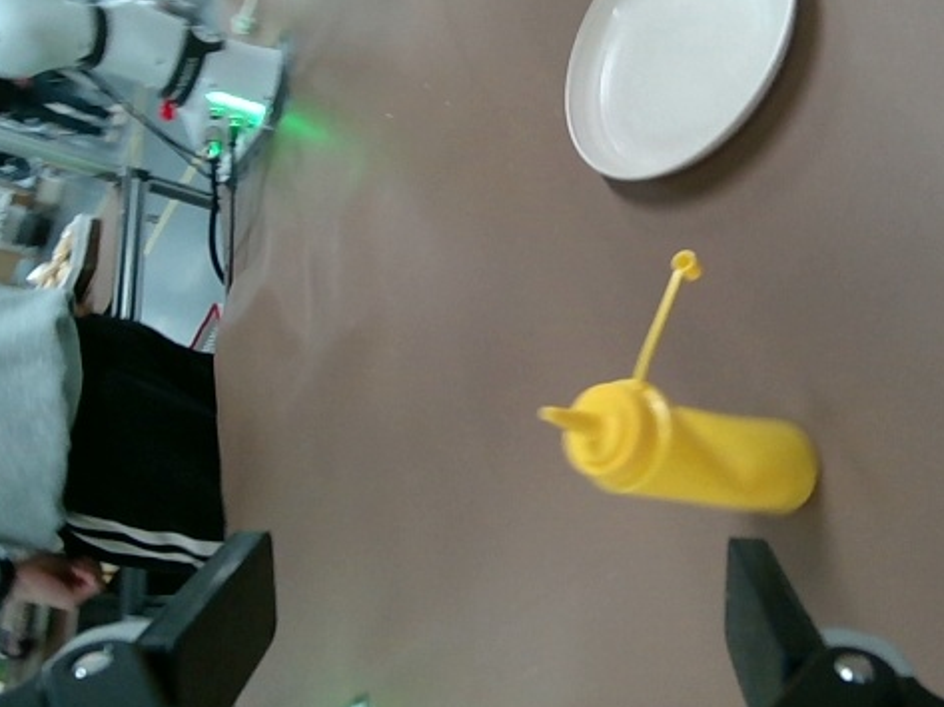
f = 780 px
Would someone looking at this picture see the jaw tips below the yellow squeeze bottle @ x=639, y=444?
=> Yes.
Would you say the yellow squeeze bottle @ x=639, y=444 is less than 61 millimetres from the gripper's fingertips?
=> no
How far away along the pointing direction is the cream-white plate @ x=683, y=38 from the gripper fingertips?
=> The axial distance from the jaws to the cream-white plate @ x=683, y=38 is 39.8 centimetres.
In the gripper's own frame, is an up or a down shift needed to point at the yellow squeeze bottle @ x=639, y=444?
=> In the tool frame, pointing straight at the yellow squeeze bottle @ x=639, y=444 requires the gripper to move down.
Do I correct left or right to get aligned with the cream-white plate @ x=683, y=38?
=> The side of the gripper that the cream-white plate @ x=683, y=38 is on is the right.
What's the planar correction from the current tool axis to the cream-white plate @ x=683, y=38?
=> The in-plane displacement from the gripper axis to the cream-white plate @ x=683, y=38 amounts to 10.3 centimetres to the right and 17.8 centimetres up.
